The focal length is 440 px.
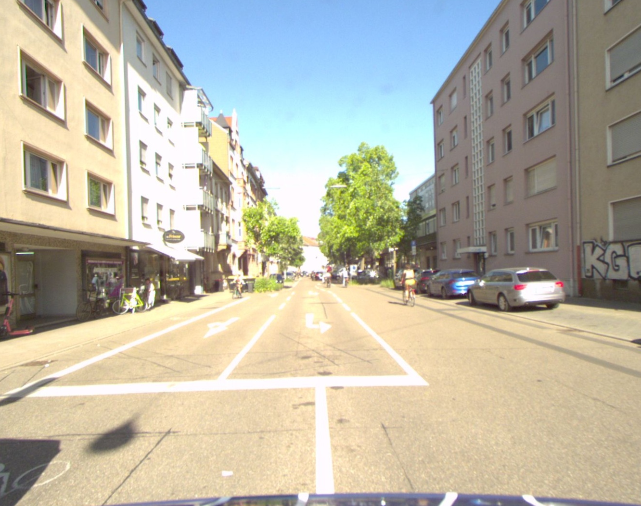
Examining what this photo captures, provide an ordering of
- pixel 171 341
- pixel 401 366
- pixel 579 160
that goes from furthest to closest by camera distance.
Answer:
pixel 579 160, pixel 171 341, pixel 401 366

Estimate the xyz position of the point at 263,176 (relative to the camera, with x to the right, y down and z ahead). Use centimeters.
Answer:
(-1039, -1345, 7873)

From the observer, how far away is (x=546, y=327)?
1228cm

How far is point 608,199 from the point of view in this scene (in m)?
16.4

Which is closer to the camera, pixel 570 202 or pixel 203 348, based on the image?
pixel 203 348

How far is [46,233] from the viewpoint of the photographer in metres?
11.9

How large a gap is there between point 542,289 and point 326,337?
7.75m

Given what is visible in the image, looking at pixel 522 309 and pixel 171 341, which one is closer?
pixel 171 341

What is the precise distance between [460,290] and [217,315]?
11.2 meters

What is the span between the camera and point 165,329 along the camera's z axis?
1356 cm

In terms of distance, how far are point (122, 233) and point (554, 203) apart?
19.2 meters

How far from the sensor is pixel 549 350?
880cm

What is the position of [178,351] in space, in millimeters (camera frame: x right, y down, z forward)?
(-3212, 2216, 9606)

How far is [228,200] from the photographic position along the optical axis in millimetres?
44964

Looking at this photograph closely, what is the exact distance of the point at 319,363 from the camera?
7.75 m

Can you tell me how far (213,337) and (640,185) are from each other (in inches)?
569

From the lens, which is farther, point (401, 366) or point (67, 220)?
point (67, 220)

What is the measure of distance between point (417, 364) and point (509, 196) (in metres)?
20.0

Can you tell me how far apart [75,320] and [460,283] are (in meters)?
16.2

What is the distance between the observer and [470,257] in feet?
99.4

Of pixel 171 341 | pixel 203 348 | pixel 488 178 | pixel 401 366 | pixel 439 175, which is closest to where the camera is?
pixel 401 366

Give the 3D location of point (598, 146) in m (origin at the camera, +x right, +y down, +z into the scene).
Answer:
(10.29, -3.92, 16.98)

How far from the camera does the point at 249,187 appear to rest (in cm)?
6000
